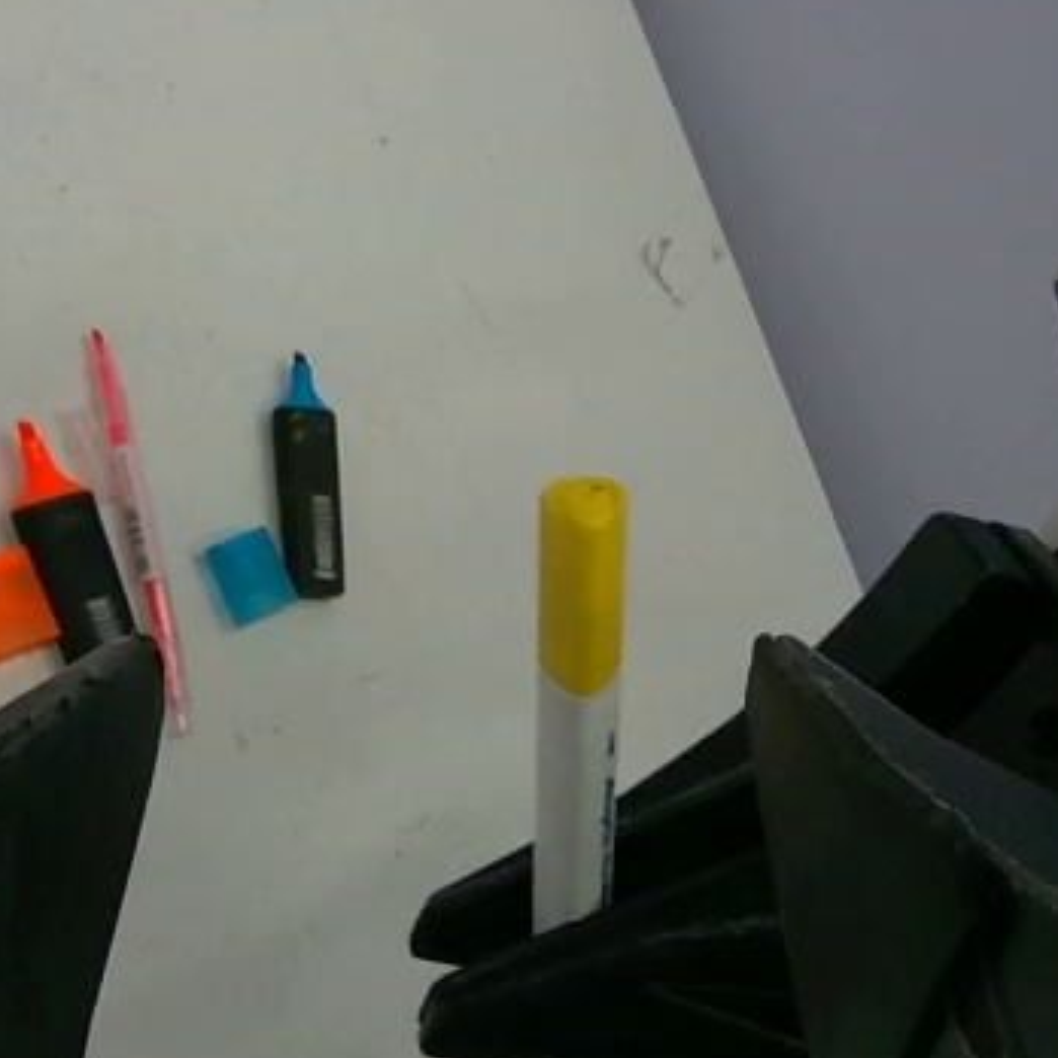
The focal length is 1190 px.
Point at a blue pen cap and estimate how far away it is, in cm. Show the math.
Pixel: (250, 576)
Edge pixels: (231, 536), (269, 616)
Span in the image = √((269 − 231)² + (616 − 536)²) = 89 px
Real span ≈ 3.2 cm
Depth = focal length × real span / span in the image = 1190 × 3.2 / 89 = 42.8 cm
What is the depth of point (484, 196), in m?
0.614
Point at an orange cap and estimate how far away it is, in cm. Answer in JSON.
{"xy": [1, 606], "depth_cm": 35.9}
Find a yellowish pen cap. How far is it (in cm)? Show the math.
Pixel: (582, 567)
Edge pixels: (543, 585), (625, 587)
Span in the image = √((625 − 543)² + (587 − 585)²) = 82 px
Real span ≈ 1.1 cm
Depth = focal length × real span / span in the image = 1190 × 1.1 / 82 = 16.0 cm
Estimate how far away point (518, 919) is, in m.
0.206
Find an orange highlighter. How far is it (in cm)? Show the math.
Pixel: (53, 515)
Edge pixels: (24, 548), (98, 520)
Span in the image = √((98 − 24)² + (548 − 520)²) = 79 px
Real span ≈ 2.4 cm
Depth = focal length × real span / span in the image = 1190 × 2.4 / 79 = 36.2 cm
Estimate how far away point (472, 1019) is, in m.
0.192
